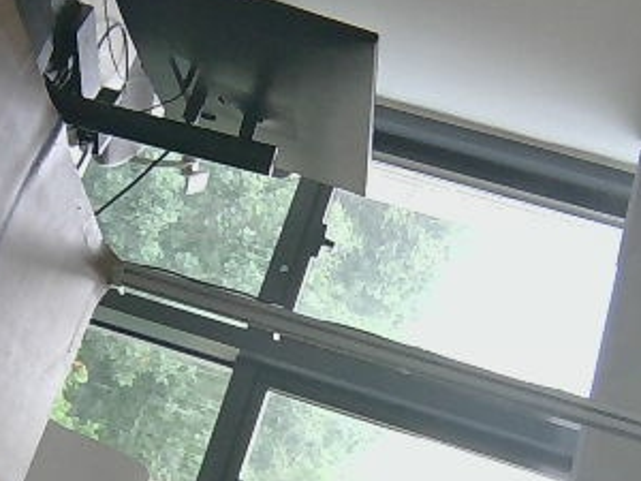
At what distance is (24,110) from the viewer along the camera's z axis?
1.094 meters

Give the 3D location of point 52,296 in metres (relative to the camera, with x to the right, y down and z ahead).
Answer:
(-0.363, 0.074, 1.326)

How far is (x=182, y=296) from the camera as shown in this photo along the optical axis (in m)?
1.522

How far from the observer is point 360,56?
1.165 m

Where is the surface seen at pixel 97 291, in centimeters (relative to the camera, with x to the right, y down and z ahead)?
(-34.3, 7.8, 151.0)

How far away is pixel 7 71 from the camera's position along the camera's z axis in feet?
3.381

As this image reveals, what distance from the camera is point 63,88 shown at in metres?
1.390

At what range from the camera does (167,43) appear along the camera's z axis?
1.268 meters

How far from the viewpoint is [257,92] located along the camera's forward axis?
132.7cm

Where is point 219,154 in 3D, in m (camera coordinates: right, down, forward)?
(-0.137, -0.114, 1.350)

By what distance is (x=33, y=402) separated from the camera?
135.1 centimetres

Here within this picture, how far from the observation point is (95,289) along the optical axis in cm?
149.5
